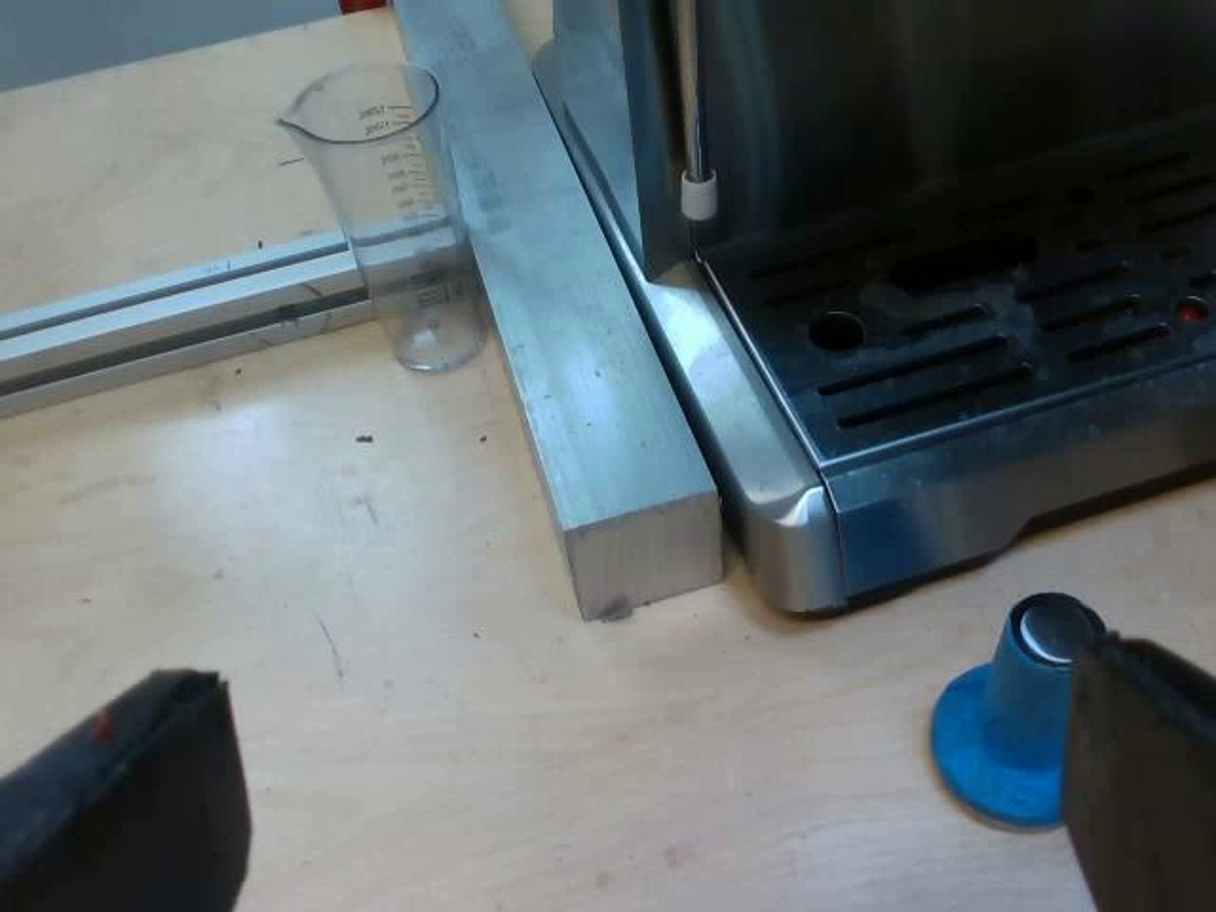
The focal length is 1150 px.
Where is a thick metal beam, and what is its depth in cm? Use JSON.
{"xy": [572, 361], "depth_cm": 40.5}
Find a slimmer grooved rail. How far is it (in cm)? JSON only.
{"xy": [173, 312], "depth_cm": 48.3}
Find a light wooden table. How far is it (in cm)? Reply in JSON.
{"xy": [379, 629], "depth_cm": 40.3}
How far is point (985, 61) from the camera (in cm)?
40.2
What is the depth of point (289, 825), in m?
0.358
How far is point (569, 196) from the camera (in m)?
0.468
